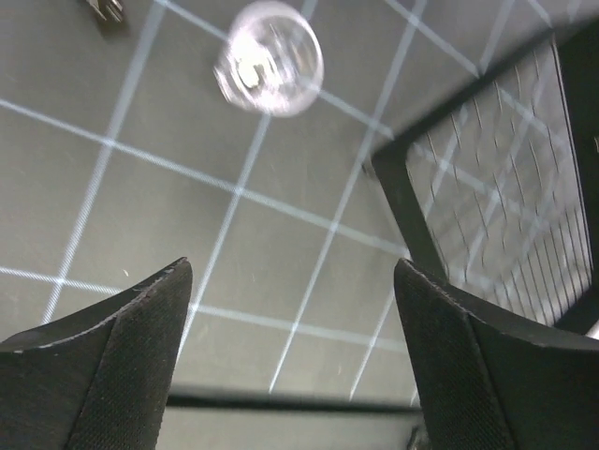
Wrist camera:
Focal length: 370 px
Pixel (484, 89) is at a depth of 13 inches.
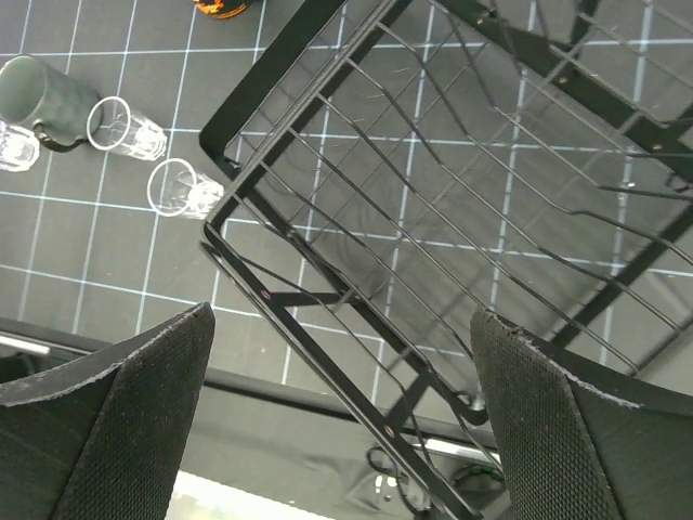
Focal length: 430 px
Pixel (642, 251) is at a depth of 15 inches.
